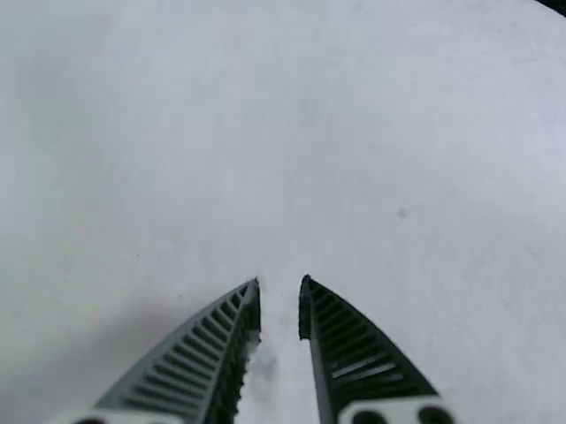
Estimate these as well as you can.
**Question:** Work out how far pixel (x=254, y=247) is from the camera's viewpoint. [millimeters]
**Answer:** 163 mm

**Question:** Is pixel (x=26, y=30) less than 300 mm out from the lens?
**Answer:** yes

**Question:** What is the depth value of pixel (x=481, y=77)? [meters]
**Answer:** 0.214 m

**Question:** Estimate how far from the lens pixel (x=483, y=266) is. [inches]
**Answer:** 7.0 in

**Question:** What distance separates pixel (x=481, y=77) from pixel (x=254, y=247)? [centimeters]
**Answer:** 15.4 cm

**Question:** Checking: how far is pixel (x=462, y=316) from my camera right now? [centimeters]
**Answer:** 16.8 cm

